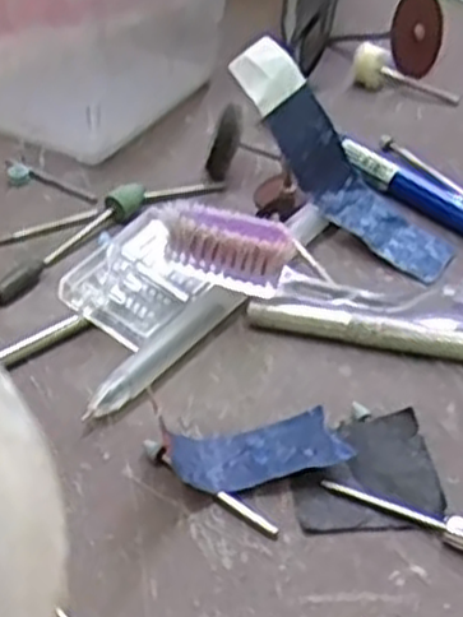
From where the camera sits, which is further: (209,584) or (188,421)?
(188,421)

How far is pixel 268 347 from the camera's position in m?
0.268

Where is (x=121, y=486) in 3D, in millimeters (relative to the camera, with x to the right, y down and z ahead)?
(-27, 44, 226)

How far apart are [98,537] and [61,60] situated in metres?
0.172

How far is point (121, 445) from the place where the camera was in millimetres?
236

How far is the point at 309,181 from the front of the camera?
0.308 m

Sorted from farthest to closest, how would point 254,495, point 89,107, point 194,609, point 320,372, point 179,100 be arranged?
point 179,100 > point 89,107 > point 320,372 > point 254,495 > point 194,609

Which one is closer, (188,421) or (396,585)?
(396,585)

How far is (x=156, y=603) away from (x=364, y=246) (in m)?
0.145

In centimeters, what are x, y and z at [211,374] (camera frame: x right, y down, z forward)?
(-0.6, 1.8, 25.9)

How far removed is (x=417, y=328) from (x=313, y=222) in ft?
0.195

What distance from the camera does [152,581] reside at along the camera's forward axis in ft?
0.669

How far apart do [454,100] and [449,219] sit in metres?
0.084

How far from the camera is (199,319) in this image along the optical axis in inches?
10.58

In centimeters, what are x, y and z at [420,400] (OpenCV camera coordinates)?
(5.0, 2.5, 25.4)

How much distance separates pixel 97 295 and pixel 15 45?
0.341 ft

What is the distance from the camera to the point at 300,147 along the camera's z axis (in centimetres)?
30.6

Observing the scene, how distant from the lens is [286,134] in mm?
303

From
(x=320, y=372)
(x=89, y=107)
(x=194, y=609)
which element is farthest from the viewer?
(x=89, y=107)

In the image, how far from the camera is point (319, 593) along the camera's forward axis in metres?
0.204

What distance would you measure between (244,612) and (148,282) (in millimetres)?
110

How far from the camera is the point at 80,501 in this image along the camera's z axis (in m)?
0.222

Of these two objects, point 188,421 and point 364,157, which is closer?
point 188,421
